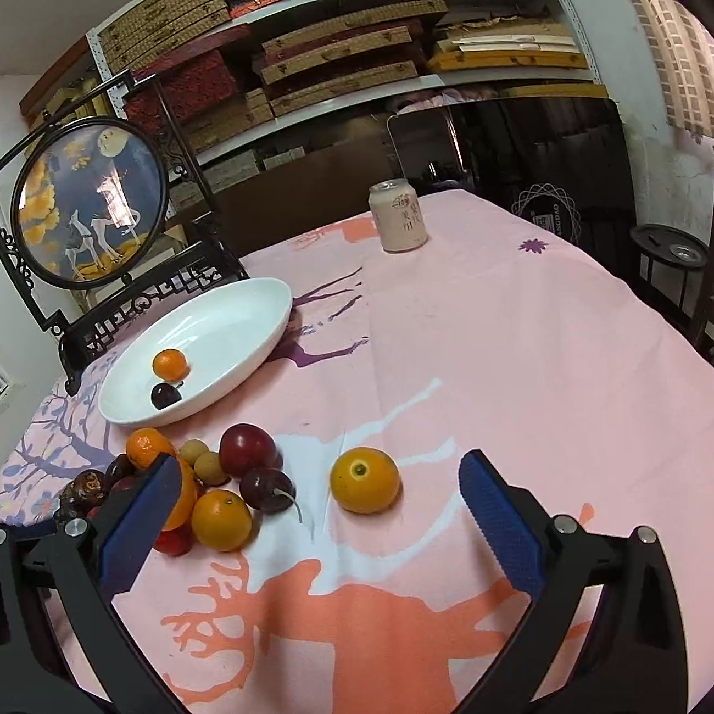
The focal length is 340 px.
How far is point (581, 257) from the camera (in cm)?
25.6
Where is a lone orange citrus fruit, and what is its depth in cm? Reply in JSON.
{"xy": [364, 479], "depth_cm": 15.2}
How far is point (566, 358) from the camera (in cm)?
18.8
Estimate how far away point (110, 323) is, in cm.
53.6
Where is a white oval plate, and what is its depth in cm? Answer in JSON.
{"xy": [240, 324], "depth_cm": 40.7}
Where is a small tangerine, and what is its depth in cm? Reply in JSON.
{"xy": [169, 364], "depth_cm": 33.6}
